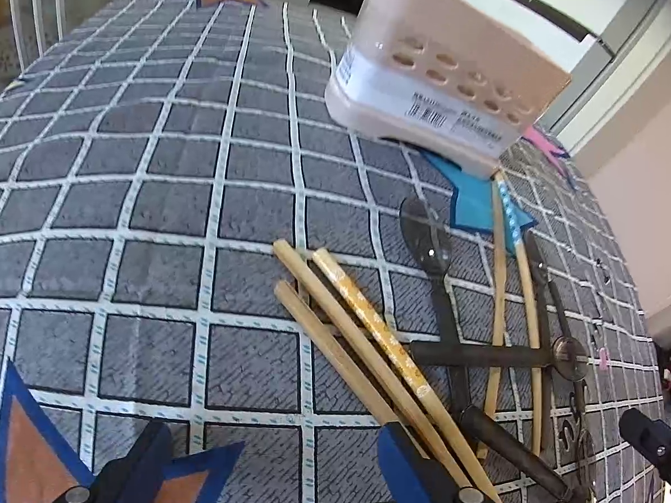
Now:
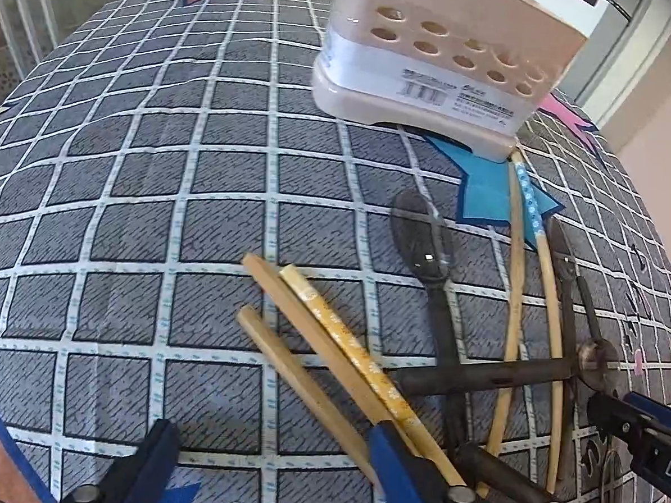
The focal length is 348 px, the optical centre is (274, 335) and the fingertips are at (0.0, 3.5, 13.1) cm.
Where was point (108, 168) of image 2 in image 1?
[142, 148]
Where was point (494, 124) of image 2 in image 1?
[484, 146]
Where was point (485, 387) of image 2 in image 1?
[478, 365]
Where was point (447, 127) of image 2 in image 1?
[442, 146]
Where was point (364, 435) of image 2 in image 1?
[386, 399]
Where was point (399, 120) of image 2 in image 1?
[401, 137]
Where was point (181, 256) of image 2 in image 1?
[220, 233]
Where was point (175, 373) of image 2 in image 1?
[219, 336]
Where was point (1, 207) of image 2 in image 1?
[24, 173]
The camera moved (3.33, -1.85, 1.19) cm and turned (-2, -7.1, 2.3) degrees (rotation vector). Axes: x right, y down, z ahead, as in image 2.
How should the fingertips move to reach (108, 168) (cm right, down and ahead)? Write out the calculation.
Same point in image 1: (142, 148)
Lens distortion: too large to triangulate
Estimated depth ≈ 16.2 cm
Right of the camera ≈ -9.3 cm
Down from the camera ≈ -9.4 cm
From the fingertips = (right, down, depth) - fingertips = (-9.3, -9.4, 16.2) - (0.0, 3.5, 13.1) = (-9.3, -12.9, 3.1) cm
Between the fingers? no
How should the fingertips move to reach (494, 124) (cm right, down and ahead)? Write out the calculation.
Same point in image 1: (484, 146)
Lens distortion: large, but it mostly cancels out here
With the camera's turn undone = (484, 146) rotated by (2, 7.1, -2.3) degrees = (544, 102)
Disparity in x = 544 - 494 = 50 px
Pixels from centre = 544 - 274 = 270 px
Depth = (focal length * move right - pixels from centre * move ahead) / disparity = (348 * 3.33 - 270 * 1.19) / 50 = (1158.84 - 321.3) / 50 = 837.54 / 50 = 16.8 cm
Right of the camera ≈ 15.1 cm
Down from the camera ≈ -14.5 cm
From the fingertips = (right, down, depth) - fingertips = (15.1, -14.5, 16.8) - (0.0, 3.5, 13.1) = (15.1, -18.0, 3.7) cm
Between the fingers? no
